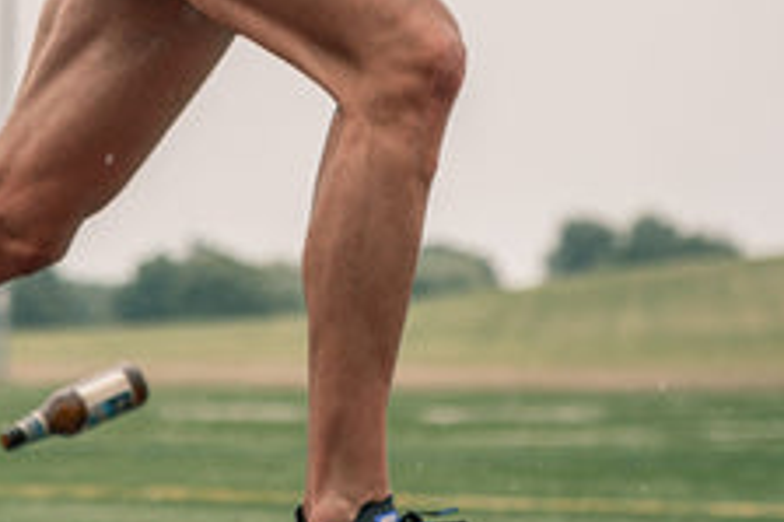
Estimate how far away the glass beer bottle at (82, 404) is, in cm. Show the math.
Edge pixels: (0, 441), (147, 381)
True size ~ 29.0 cm
Size in pixels = sqrt((147 - 0)**2 + (441 - 381)**2) = 159 px
Focal length ~ 2910 px
Depth = focal length * true size / size in pixels = 2910 * 29.0 / 159 = 530.8 cm
